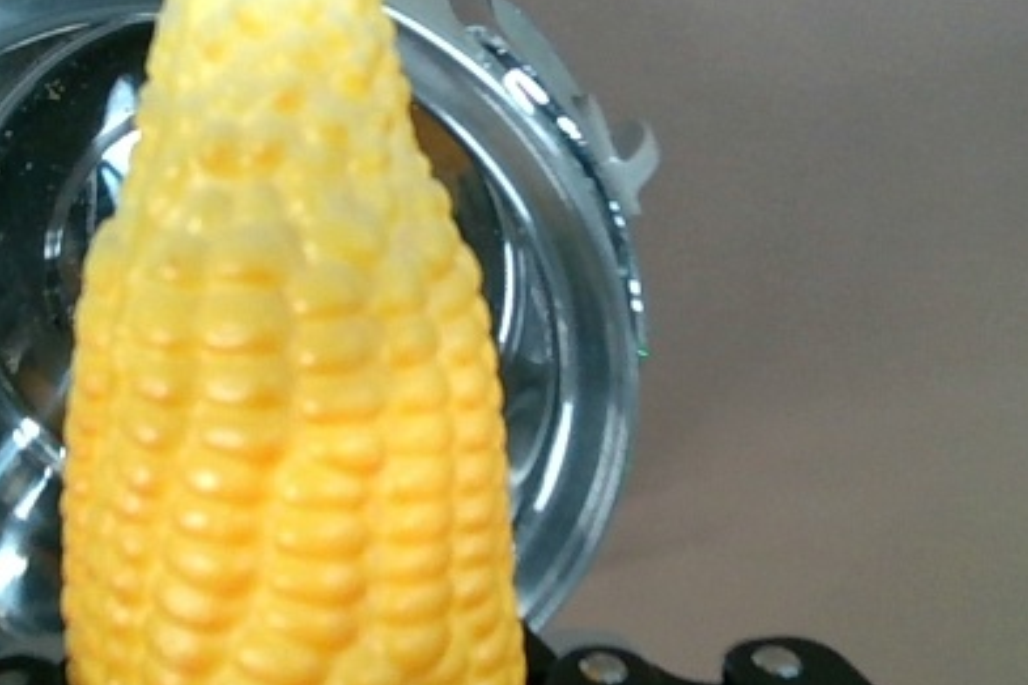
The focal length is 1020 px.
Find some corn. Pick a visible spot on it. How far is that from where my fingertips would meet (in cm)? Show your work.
Where the fingertips would meet: pixel (329, 571), depth ~ 16.4 cm
Corn: pixel (294, 641), depth ~ 8.9 cm
Forward = object depth - fingertip depth = 8.9 - 16.4 = -7.5 cm
Right of the fingertips ~ 0.2 cm
Down from the fingertips ~ -2.1 cm
Distance = sqrt(forward**2 + right**2 + down**2) = sqrt((-7.5)**2 + 0.2**2 + (-2.1)**2) = 7.8 cm
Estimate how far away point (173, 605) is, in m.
0.090
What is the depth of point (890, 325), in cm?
38.8
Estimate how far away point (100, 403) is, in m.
0.098
